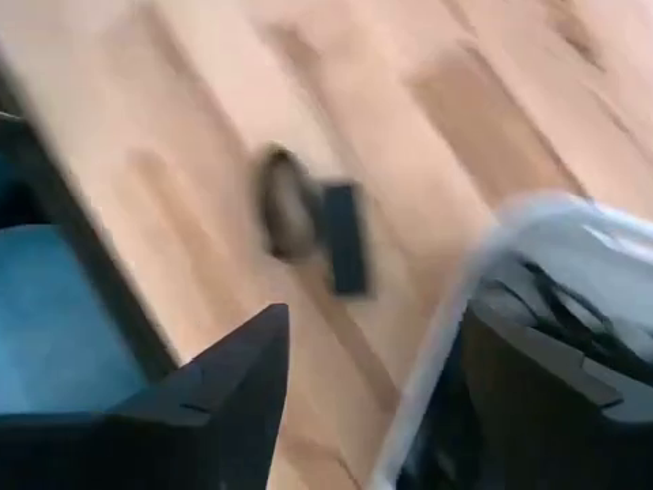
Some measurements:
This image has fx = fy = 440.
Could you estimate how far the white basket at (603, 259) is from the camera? About 21.2 cm.
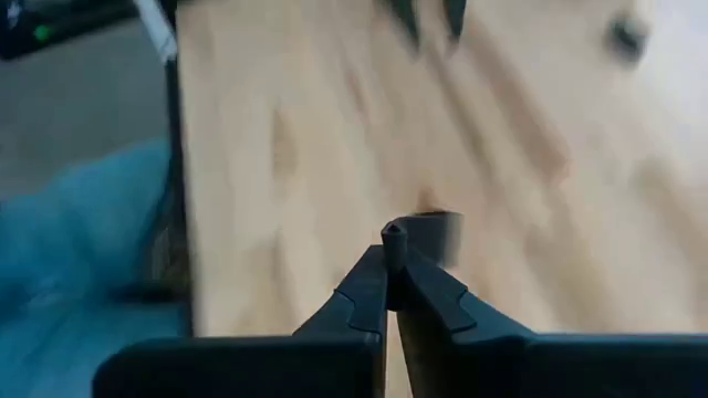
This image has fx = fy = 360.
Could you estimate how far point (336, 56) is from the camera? About 46.7 cm.
